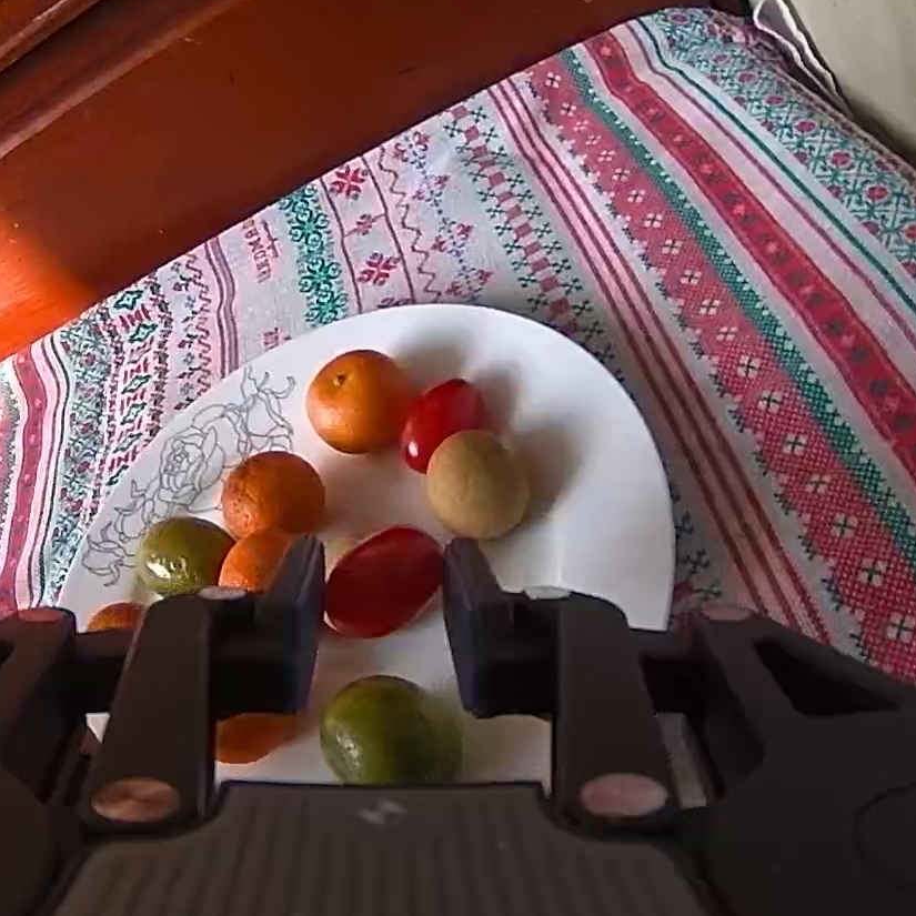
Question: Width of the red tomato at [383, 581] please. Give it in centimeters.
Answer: Roughly 2.4 centimeters.

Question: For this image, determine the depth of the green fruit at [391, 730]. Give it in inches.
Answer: Approximately 6.5 inches.

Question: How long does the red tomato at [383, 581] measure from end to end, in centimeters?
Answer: 3.5 centimeters.

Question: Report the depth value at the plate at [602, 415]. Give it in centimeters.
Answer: Estimated at 21.5 centimeters.

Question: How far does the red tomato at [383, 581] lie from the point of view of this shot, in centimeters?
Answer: 20.3 centimeters, roughly.

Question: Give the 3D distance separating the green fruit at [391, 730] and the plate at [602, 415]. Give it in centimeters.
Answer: approx 9.9 centimeters

